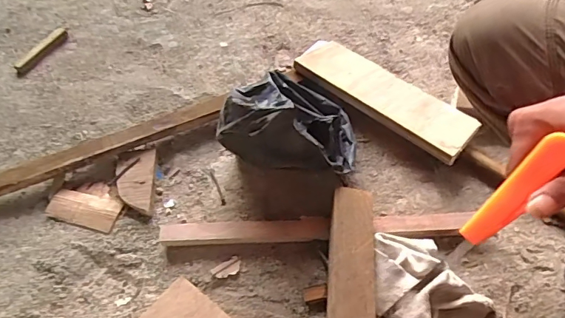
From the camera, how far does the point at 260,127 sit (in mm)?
525

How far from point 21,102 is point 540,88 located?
0.760 m

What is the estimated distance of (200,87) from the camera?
0.772 metres

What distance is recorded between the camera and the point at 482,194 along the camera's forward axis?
0.644m

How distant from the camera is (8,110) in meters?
0.740

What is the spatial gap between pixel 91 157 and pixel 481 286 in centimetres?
56.9

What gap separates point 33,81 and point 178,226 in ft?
1.363

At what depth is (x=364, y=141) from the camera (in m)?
0.706

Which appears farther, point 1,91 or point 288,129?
point 1,91

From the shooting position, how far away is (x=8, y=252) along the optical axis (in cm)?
59.9

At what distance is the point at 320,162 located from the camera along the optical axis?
0.577m

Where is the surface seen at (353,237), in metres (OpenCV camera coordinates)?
(0.087, 0.096, 0.548)

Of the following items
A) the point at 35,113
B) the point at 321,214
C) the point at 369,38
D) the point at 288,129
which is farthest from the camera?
the point at 369,38

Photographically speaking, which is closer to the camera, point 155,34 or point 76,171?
point 76,171

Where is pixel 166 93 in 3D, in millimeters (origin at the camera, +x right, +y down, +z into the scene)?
(-201, -113, 769)

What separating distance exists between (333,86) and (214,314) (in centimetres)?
39.1

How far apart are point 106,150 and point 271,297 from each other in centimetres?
32.7

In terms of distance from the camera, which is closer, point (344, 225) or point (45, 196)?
point (344, 225)

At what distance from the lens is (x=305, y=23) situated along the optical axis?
875mm

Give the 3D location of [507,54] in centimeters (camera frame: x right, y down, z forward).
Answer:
(21.6, -10.1, 42.8)

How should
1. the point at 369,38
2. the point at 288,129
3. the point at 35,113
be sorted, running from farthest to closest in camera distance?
the point at 369,38 → the point at 35,113 → the point at 288,129

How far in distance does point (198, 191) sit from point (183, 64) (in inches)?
10.73

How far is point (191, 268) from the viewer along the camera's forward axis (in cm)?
57.9
